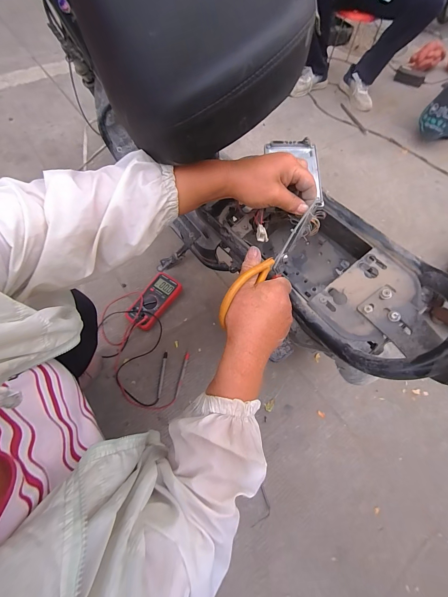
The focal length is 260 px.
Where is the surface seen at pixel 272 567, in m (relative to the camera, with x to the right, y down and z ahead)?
(0.112, 0.626, 0.614)

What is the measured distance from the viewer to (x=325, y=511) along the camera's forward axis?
0.654m

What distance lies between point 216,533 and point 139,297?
0.682m

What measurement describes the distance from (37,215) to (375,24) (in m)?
2.535

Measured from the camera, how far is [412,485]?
2.216ft

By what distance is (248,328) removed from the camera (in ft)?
0.977

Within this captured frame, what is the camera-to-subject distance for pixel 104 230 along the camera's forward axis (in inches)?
11.93

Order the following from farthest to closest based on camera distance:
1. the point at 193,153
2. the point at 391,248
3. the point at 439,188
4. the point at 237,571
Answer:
the point at 439,188, the point at 237,571, the point at 391,248, the point at 193,153

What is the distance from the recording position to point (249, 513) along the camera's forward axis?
63.8cm

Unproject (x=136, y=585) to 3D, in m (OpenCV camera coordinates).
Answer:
(-0.064, 0.211, 0.194)

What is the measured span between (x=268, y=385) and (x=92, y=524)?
627 mm

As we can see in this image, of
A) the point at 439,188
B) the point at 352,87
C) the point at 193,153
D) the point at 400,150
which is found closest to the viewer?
the point at 193,153

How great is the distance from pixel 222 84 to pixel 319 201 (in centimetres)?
21.3

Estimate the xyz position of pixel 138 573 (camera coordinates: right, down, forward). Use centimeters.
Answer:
(-6.4, 20.7, 19.9)

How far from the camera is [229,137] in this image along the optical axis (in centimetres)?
26.0

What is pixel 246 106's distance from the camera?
23.6 cm

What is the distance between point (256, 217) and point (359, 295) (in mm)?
193

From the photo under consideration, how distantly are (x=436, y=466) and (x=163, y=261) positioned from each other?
0.985 metres

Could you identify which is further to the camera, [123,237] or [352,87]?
[352,87]

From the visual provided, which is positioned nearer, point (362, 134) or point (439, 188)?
point (439, 188)

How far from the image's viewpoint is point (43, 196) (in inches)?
10.86

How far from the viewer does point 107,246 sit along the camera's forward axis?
319mm

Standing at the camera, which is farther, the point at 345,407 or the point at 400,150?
the point at 400,150
